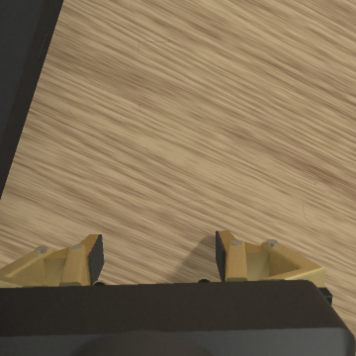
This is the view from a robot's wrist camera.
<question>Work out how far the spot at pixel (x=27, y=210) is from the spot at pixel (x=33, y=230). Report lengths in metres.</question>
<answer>0.010 m</answer>
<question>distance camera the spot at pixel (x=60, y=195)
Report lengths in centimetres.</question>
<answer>16.6 cm</answer>
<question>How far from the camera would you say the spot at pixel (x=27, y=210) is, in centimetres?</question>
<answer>16.8 cm</answer>
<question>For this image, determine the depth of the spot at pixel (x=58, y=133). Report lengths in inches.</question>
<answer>6.3 in</answer>
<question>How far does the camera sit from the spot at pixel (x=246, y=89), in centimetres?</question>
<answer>15.7 cm</answer>
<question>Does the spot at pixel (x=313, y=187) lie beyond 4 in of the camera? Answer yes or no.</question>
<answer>Yes</answer>
